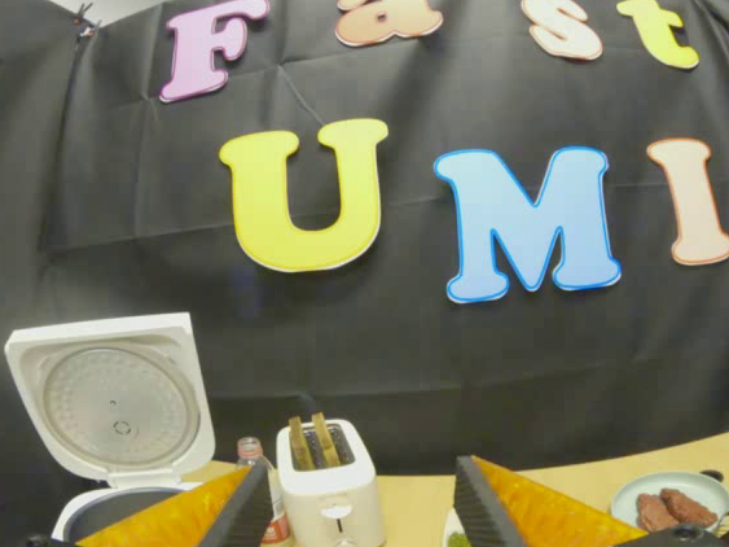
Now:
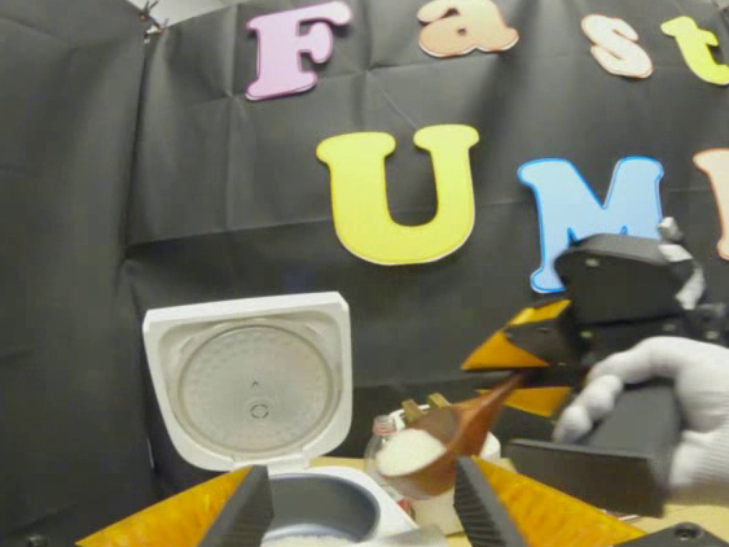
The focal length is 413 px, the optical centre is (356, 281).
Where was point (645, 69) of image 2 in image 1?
[593, 50]
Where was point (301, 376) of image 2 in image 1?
[154, 396]
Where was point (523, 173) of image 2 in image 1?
[441, 167]
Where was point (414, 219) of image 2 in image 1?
[316, 223]
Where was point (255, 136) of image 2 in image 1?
[166, 139]
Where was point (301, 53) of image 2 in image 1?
[214, 51]
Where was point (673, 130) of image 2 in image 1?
[624, 118]
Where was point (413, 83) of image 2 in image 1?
[326, 76]
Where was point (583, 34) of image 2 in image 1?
[522, 14]
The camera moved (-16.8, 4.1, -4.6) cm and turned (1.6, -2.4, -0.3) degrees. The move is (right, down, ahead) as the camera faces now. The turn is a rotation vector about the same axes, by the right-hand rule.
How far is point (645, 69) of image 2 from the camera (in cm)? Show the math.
Same point in image 1: (593, 50)
Lens distortion: too large to triangulate
Depth ≈ 75.3 cm
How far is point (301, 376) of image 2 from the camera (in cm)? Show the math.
Same point in image 1: (154, 396)
Lens distortion: too large to triangulate
Depth ≈ 52.3 cm
